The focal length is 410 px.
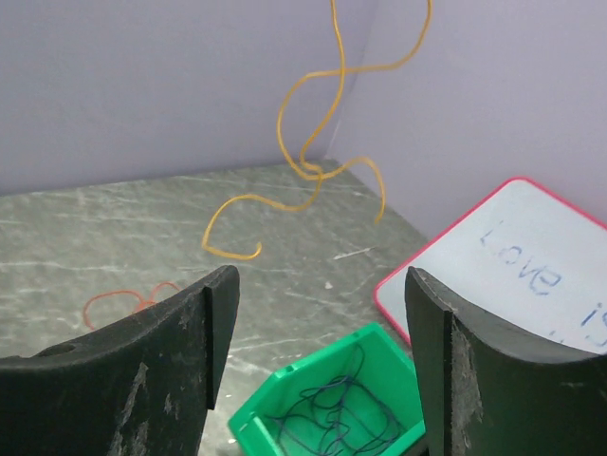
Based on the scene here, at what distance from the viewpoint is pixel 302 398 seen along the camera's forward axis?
17.26 inches

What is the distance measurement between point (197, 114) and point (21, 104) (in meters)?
0.24

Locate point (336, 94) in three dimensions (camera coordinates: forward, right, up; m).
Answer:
(0.869, 0.071, 0.283)

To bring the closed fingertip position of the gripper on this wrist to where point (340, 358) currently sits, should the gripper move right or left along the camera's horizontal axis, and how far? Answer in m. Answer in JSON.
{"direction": "right", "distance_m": 0.033}

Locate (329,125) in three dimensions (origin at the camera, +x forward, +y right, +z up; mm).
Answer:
(916, 60, 227)

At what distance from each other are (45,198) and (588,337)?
0.74 meters

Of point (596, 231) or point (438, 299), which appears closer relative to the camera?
point (438, 299)

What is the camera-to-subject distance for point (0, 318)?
45.5 centimetres

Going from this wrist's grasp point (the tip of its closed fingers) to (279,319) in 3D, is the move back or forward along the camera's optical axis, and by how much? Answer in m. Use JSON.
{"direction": "forward", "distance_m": 0.390}

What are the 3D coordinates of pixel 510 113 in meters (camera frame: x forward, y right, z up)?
(0.619, 0.326, 0.180)

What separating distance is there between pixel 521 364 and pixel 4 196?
2.392 ft

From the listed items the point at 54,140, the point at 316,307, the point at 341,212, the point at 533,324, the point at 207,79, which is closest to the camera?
the point at 533,324

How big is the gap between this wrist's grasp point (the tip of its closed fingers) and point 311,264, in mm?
491

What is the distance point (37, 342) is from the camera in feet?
1.46

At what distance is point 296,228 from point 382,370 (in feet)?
1.02

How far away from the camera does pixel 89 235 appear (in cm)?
57.8

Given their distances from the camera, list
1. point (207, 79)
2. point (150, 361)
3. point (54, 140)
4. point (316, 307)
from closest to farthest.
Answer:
point (150, 361)
point (316, 307)
point (54, 140)
point (207, 79)

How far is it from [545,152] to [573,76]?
0.11m

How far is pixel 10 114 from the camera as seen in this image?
0.56 m

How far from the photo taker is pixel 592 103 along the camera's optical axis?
52.7 cm

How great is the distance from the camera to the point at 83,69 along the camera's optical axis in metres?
0.58

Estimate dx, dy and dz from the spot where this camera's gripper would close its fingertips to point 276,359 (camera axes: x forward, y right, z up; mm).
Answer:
(342, -38, -137)

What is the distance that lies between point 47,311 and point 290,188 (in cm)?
44.9

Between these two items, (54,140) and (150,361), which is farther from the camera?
(54,140)

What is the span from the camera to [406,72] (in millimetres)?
763

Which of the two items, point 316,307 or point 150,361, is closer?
point 150,361

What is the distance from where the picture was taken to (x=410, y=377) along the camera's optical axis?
1.392ft
